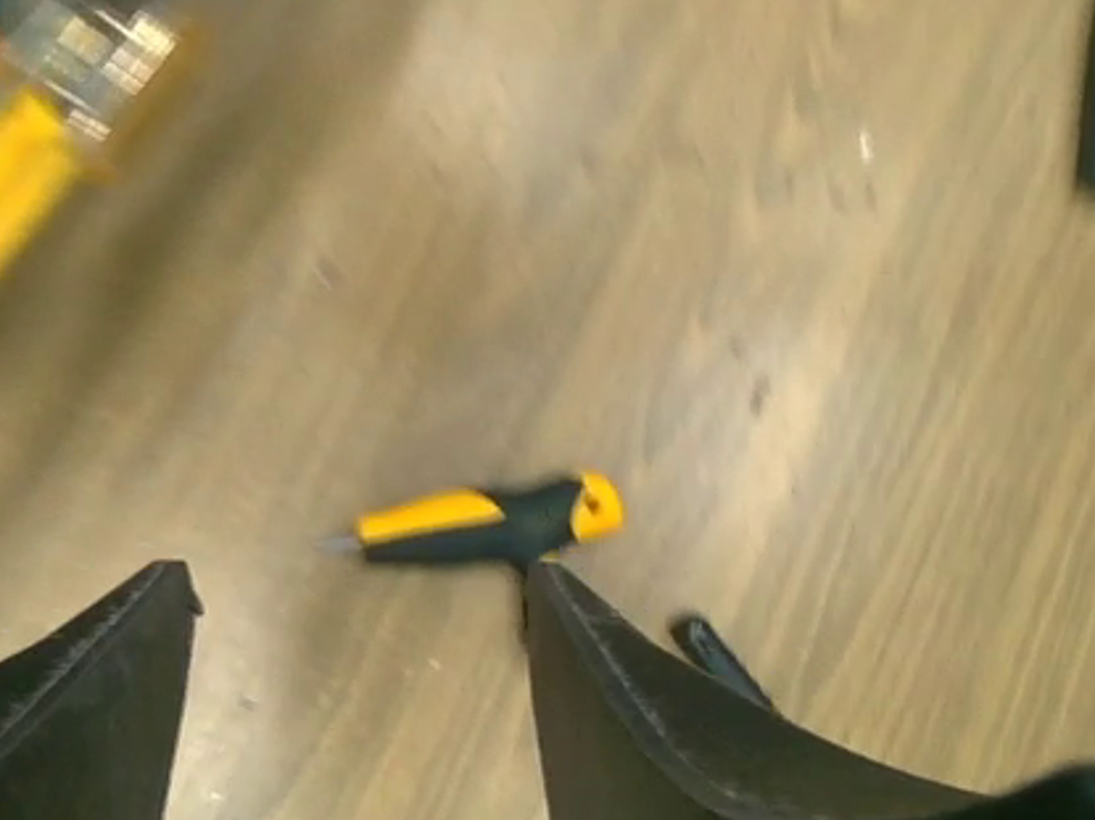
**Question:** Check the length of the screwdriver located at (476, 523).
1: 8.8cm
2: 1.9cm
3: 4.1cm
4: 19.0cm
**Answer:** 1

**Question:** Let me know the depth of the screwdriver located at (476, 523).
1: 30.1cm
2: 14.5cm
**Answer:** 1

**Question:** will need to grip the screwdriver located at (476, 523), how wide is it
1: 4.6cm
2: 2.2cm
**Answer:** 2

